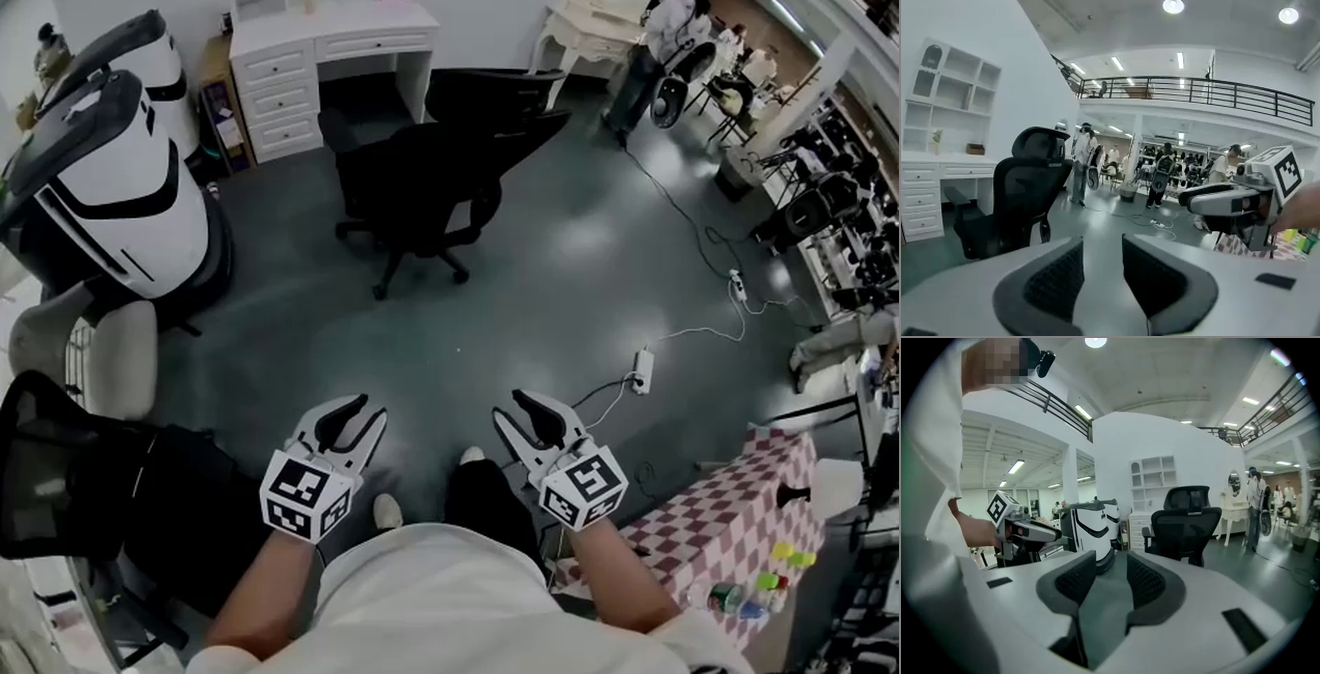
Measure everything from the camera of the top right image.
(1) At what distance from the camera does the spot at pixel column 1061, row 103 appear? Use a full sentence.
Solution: The spot at pixel column 1061, row 103 appears at a camera distance of 276.5 cm.
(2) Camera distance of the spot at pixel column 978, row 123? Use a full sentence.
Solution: The range from the camera to the spot at pixel column 978, row 123 is 152.6 cm.
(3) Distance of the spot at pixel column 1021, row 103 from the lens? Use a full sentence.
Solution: The spot at pixel column 1021, row 103 sits 195.5 cm from the camera.
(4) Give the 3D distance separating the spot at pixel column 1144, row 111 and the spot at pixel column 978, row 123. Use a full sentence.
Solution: The estimated distance from the spot at pixel column 978, row 123 to the spot at pixel column 1144, row 111 is 406.7 cm.
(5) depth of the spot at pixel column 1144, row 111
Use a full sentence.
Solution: The z-distance from the camera to the spot at pixel column 1144, row 111 is 438.3 cm.
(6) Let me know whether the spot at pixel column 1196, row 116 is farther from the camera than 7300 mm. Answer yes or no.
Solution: no
